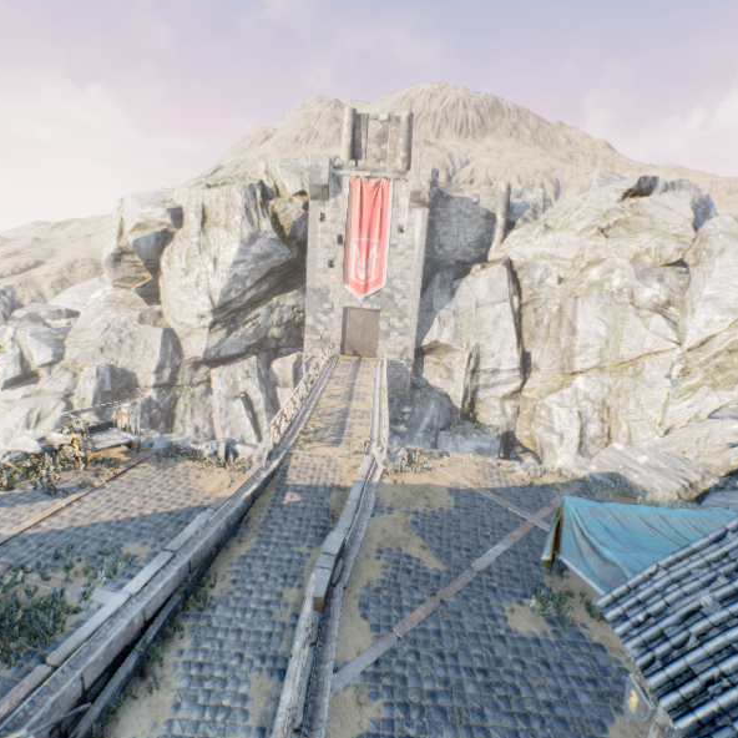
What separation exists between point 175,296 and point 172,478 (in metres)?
24.2

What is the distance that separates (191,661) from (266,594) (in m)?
2.00

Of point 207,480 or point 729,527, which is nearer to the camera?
point 729,527

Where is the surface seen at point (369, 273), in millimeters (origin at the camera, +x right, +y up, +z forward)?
(60, 7493, 31172)

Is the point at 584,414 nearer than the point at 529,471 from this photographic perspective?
No

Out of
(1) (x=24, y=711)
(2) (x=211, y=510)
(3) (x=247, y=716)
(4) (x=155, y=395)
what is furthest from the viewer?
(4) (x=155, y=395)

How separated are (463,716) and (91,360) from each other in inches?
1401

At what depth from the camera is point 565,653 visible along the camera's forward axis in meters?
7.85

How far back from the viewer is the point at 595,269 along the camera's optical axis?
2714 cm

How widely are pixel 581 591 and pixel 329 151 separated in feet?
277

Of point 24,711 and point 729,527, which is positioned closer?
point 729,527

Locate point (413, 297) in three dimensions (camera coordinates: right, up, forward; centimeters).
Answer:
(351, 571, 3154)

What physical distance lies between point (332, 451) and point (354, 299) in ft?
60.7

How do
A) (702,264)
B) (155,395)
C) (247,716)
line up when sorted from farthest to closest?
(155,395) → (702,264) → (247,716)

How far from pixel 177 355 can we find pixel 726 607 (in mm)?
35533

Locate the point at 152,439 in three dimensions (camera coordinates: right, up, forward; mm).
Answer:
(-8254, -2673, 15275)

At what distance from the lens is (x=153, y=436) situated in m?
15.5

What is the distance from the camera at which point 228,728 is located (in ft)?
24.6

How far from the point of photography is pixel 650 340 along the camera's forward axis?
73.9 feet

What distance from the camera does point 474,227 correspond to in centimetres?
3301

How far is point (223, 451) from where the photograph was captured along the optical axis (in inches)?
575

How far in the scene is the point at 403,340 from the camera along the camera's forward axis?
32450 millimetres

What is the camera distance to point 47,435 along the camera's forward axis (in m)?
14.2
